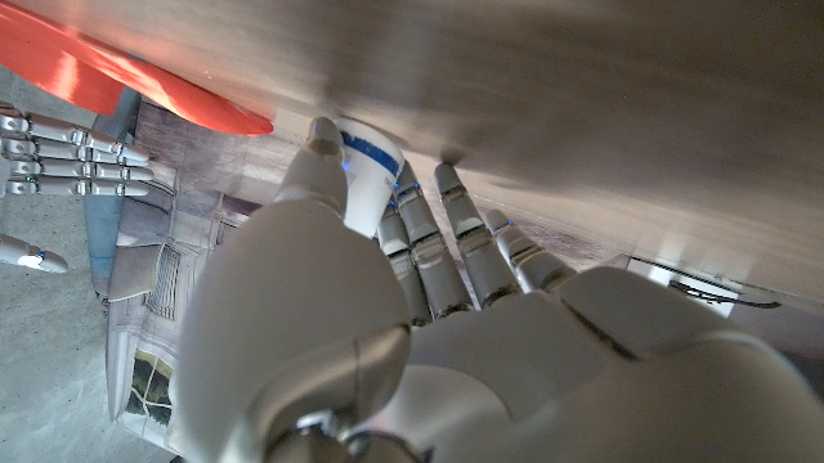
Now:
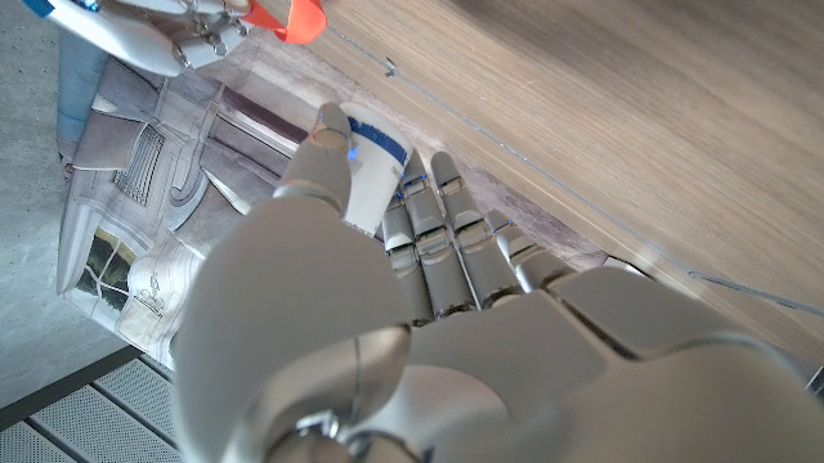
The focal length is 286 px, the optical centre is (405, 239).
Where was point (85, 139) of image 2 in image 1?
[115, 273]
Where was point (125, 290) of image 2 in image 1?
[168, 403]
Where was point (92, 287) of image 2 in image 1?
[139, 408]
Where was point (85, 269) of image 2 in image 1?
[131, 391]
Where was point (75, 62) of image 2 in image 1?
[97, 210]
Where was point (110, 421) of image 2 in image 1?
out of view
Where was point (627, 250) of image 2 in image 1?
[647, 250]
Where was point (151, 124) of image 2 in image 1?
[167, 243]
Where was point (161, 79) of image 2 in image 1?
[170, 202]
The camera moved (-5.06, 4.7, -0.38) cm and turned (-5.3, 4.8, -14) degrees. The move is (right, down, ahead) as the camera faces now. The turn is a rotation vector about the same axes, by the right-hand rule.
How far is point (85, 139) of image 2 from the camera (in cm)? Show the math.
In image 1: (115, 273)
Lens distortion: small, but non-square pixels can throw off triangulation
Depth by eye ≈ 74.2 cm
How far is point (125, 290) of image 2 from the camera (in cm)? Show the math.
In image 1: (168, 403)
Lens distortion: small, but non-square pixels can throw off triangulation
Depth by eye ≈ 80.1 cm
